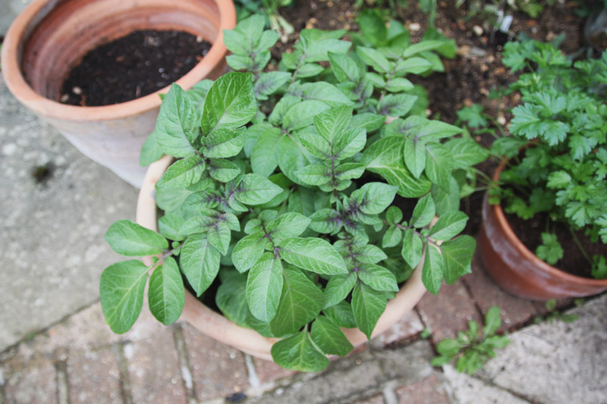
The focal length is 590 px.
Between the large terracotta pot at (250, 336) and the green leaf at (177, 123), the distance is 310mm.
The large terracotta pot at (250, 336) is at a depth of 797mm.
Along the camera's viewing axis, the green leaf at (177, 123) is 661mm out.
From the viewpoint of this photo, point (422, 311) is 1124mm away.
